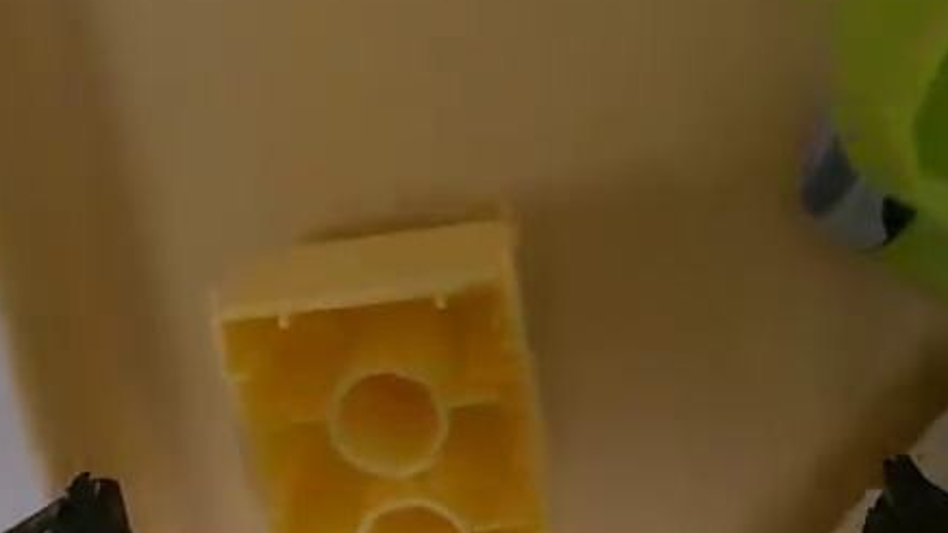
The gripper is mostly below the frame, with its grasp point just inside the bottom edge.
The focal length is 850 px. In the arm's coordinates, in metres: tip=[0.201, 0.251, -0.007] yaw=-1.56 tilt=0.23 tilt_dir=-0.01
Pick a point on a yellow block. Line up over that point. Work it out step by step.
Yellow block: pixel (390, 440)
Going straight down, the gripper lands at: (487, 497)
Offset right in the picture ≈ -0.012 m
Offset up in the picture ≈ 0.007 m
Picture right, in the arm's axes = (cos(yaw), sin(yaw)) = (cos(-1.56), sin(-1.56)) = (0.011, -1.000)
Picture up, in the arm's axes = (-sin(yaw), cos(yaw)) = (1.000, 0.011)
Move = offset right × picture right + offset up × picture up = -0.012 × (0.011, -1.000) + 0.007 × (1.000, 0.011) = (0.007, 0.012) m
New position = tip + move = (0.201, 0.251) + (0.007, 0.012) = (0.208, 0.263) m
Length of the move = √(0.007² + 0.012²) = 0.014 m
Lined up to begin with (within 0.02 m)? 0.014 < 0.02, so yes
